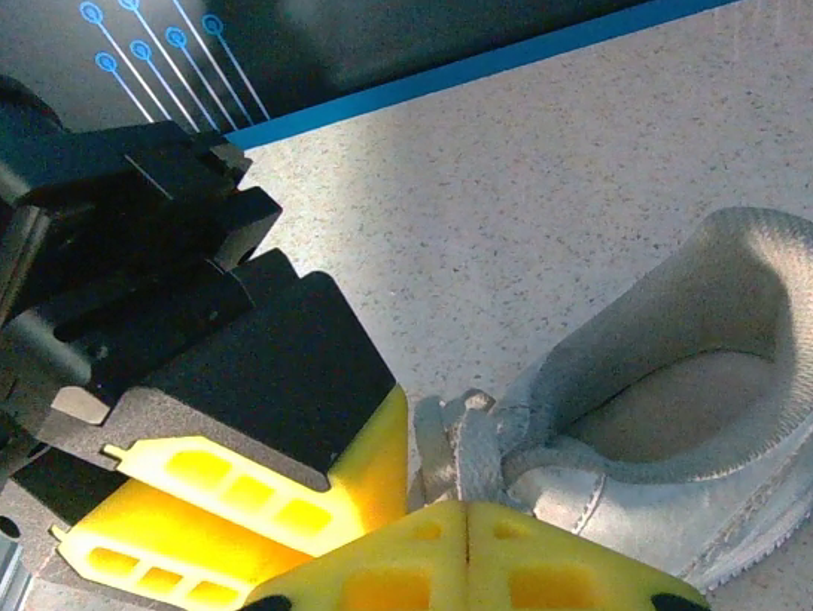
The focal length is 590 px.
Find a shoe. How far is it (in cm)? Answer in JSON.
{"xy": [669, 435], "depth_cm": 21.1}
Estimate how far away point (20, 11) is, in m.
0.486
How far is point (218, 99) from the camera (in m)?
0.554
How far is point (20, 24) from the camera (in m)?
0.494
